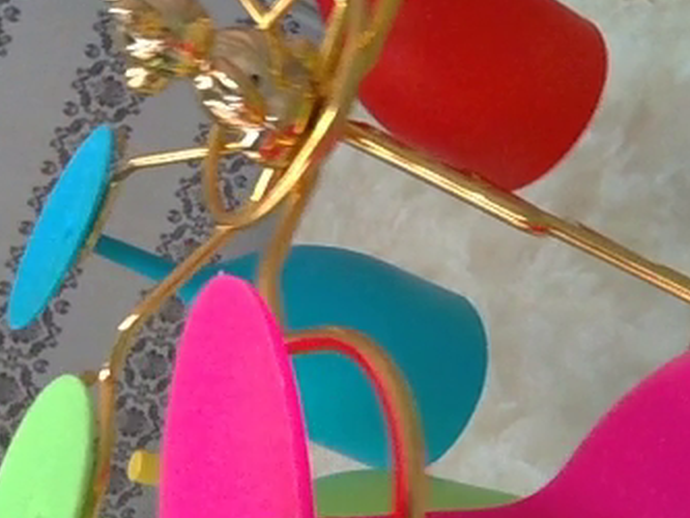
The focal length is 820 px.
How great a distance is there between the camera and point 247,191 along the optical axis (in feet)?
2.820

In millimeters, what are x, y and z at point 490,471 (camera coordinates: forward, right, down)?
(499, 87, 128)

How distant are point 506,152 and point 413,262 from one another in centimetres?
29.5

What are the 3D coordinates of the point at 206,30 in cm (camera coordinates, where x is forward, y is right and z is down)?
(18.1, -3.1, -5.1)

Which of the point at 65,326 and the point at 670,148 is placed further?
the point at 65,326

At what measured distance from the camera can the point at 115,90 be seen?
30.67 inches

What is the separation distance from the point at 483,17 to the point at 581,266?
223 millimetres

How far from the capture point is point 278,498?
0.094 m

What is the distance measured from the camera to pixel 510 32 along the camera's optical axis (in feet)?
1.044

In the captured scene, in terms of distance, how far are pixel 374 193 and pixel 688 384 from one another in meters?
0.582

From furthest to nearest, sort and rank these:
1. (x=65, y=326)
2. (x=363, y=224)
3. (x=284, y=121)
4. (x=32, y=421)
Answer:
(x=65, y=326), (x=363, y=224), (x=32, y=421), (x=284, y=121)

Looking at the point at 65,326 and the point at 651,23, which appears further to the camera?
the point at 65,326

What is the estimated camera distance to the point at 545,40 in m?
0.324

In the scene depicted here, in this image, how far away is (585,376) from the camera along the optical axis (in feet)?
1.529

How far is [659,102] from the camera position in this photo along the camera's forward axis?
48.6cm

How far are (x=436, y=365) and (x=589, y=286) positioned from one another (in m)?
0.196

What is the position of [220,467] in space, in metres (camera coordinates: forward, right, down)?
(0.125, -0.019, 0.032)

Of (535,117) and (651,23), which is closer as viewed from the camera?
(535,117)

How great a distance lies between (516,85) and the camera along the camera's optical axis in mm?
324

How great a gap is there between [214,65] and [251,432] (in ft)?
0.332

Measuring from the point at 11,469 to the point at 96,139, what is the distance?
4.52 inches

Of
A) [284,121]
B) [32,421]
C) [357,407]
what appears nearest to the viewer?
[284,121]

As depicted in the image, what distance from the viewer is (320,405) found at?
1.050ft
